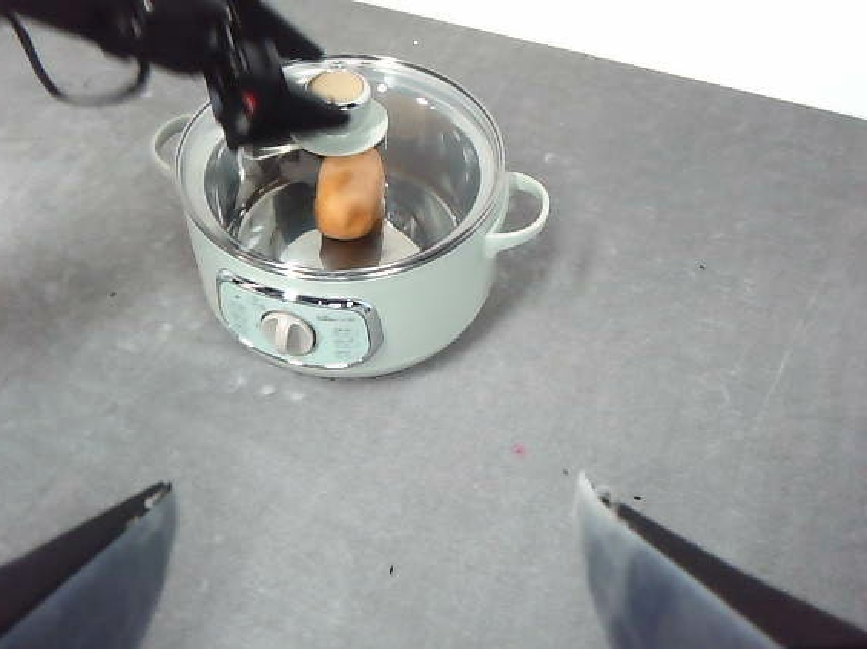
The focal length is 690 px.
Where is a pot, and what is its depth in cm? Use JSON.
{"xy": [319, 306], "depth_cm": 45.4}
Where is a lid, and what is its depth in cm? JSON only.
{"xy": [247, 195], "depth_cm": 58.6}
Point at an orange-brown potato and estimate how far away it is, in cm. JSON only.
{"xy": [350, 180], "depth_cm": 52.5}
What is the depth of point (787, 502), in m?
0.495
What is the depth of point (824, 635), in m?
0.082
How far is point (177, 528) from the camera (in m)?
0.491
